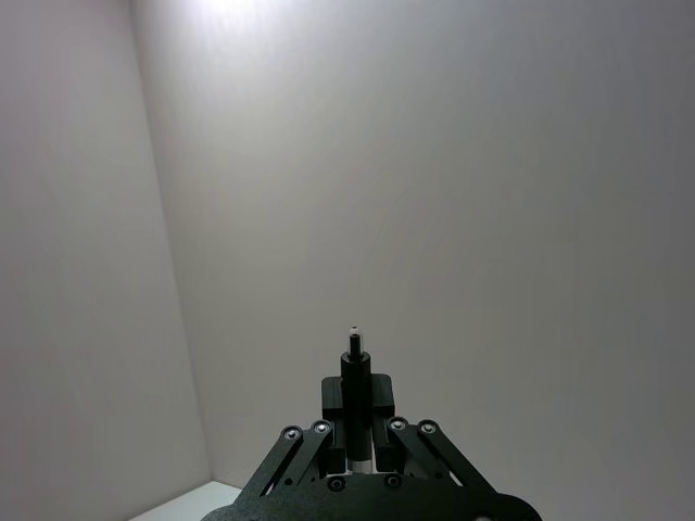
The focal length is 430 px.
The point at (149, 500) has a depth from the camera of 30.5 inches.
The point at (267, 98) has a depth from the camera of 24.8 inches.
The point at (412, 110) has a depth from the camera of 18.4 inches.
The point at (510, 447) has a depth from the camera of 16.7 inches.
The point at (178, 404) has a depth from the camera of 32.7 inches.
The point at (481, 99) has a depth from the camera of 16.3 inches.
